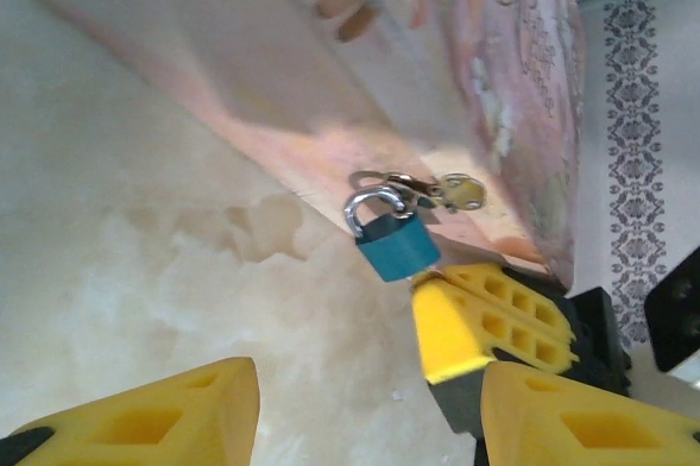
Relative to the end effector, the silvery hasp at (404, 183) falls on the right.
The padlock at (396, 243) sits 16 cm from the camera.
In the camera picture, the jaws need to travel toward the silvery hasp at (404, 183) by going up.
